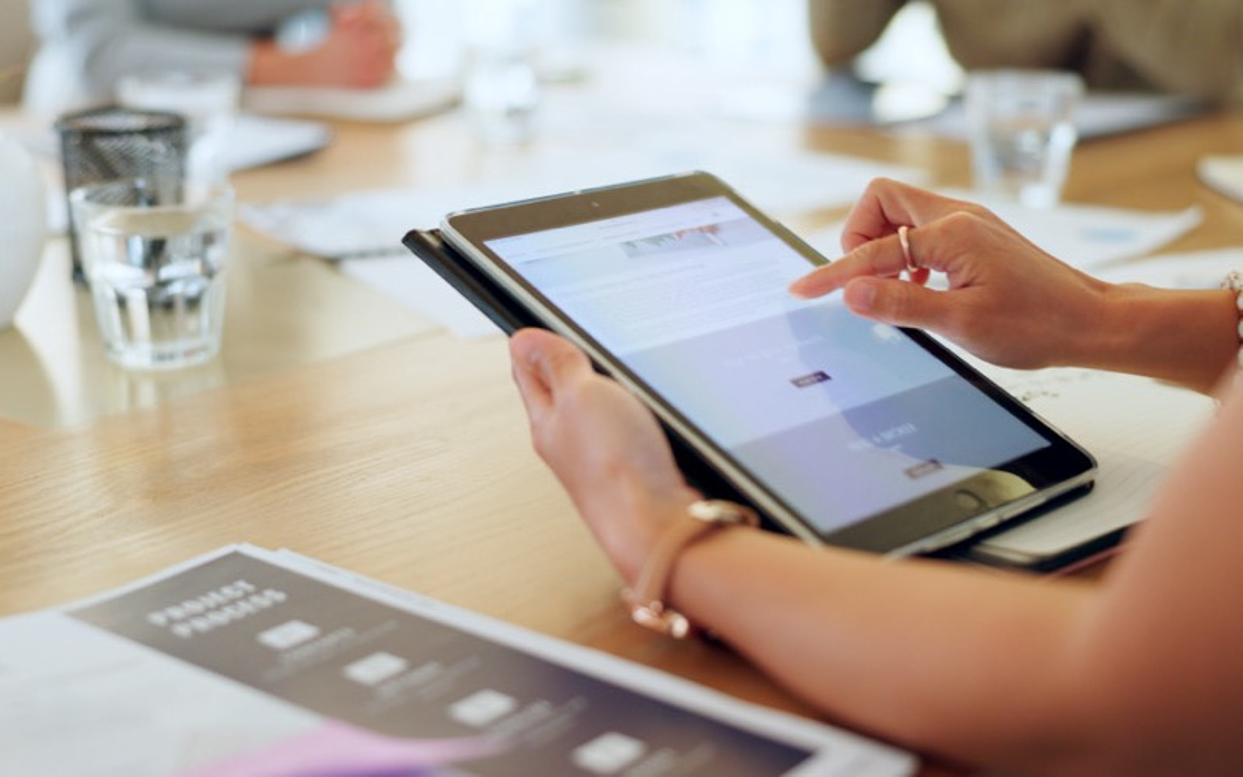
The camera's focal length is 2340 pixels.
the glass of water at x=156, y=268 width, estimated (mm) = 77
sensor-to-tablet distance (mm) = 776
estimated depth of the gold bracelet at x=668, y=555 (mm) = 688
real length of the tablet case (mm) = 239
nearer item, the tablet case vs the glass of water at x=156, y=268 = tablet case
